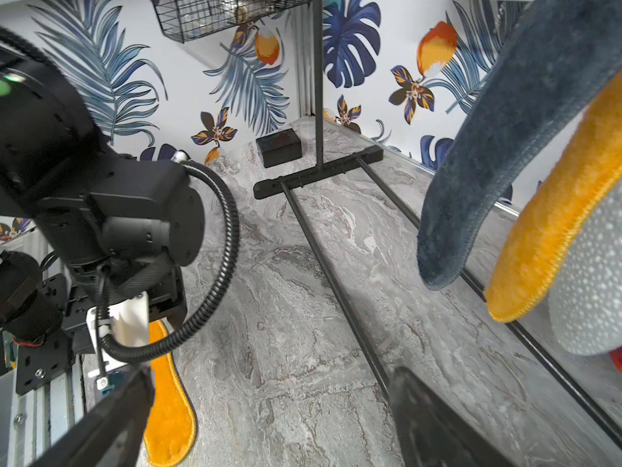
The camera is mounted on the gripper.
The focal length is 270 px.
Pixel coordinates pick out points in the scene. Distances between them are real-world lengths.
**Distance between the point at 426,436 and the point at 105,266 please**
9.8 inches.

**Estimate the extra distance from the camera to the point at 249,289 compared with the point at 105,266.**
9.2 inches.

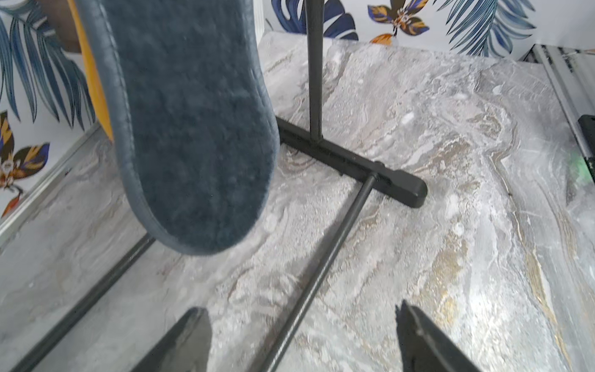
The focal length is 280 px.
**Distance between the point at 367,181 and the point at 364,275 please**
4.2 inches.

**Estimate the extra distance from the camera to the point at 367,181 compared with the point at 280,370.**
3.4 inches.

